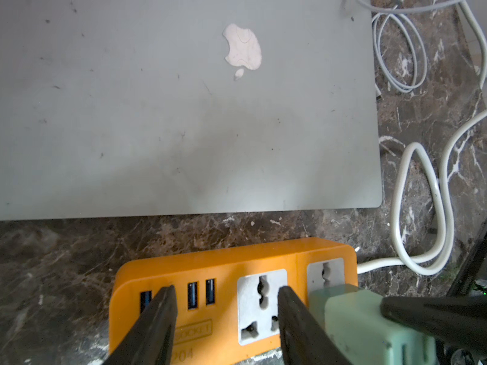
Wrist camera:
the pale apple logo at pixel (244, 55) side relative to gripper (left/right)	right
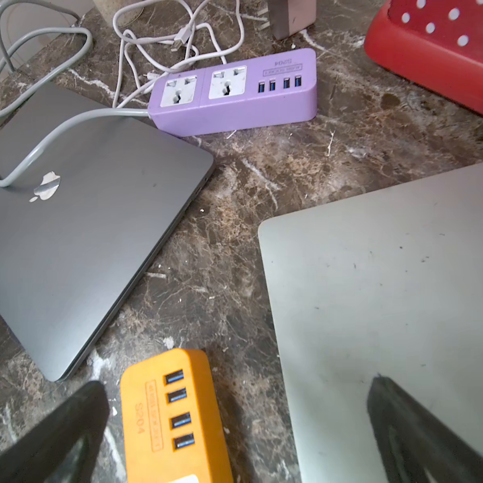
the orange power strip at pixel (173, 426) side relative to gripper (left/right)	left
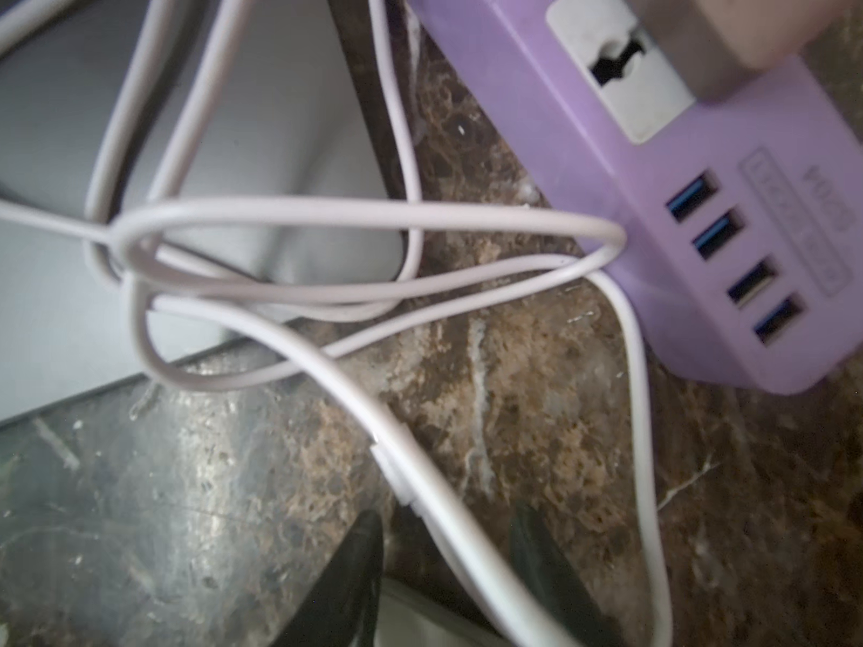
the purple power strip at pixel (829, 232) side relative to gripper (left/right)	right
